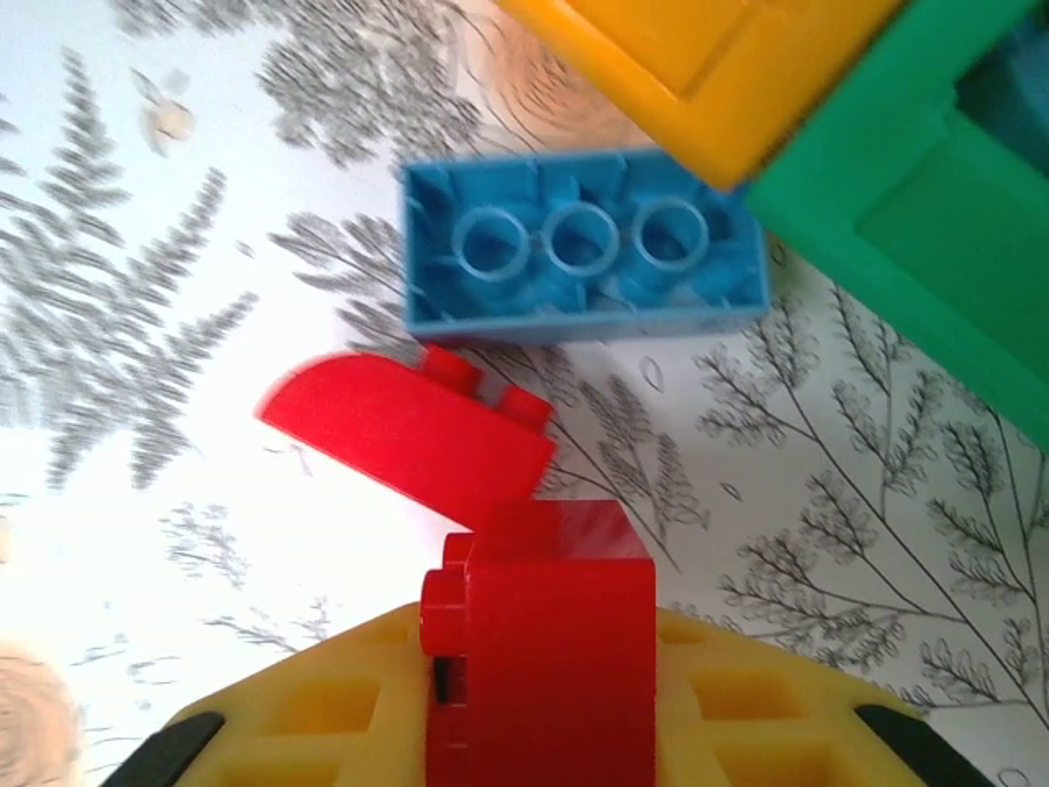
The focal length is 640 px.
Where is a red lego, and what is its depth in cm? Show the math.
Location: (536, 627)
Opposite edges: (422, 643), (656, 643)
Size in pixels = 656 − 422 = 234 px
True size ≈ 2.6 cm
Depth = focal length × true size / size in pixels = 640 × 2.6 / 234 = 7.1 cm
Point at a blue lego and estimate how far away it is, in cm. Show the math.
Location: (536, 250)
Opposite edges: (407, 256), (763, 237)
Size in pixels = √((763 − 407)² + (256 − 237)²) = 357 px
True size ≈ 6.3 cm
Depth = focal length × true size / size in pixels = 640 × 6.3 / 357 = 11.3 cm
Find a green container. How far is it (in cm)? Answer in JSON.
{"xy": [890, 189], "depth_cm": 9.3}
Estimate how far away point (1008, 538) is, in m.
0.132
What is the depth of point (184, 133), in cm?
14.0
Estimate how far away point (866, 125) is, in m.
0.089
